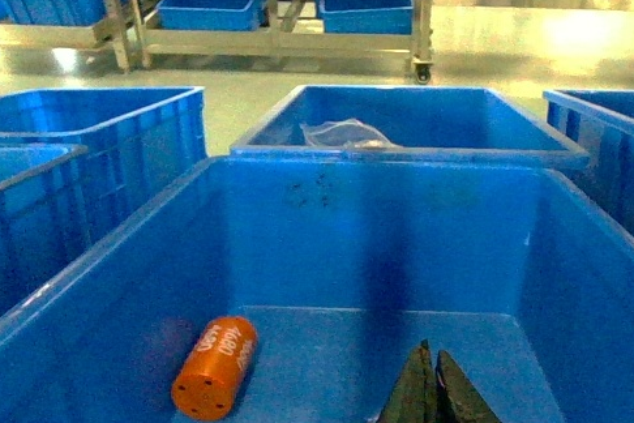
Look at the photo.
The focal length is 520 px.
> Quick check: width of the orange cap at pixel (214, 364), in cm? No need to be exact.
4 centimetres.
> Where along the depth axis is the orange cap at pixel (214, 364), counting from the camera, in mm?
381 millimetres.
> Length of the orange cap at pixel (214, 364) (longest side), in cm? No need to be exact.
9 centimetres.
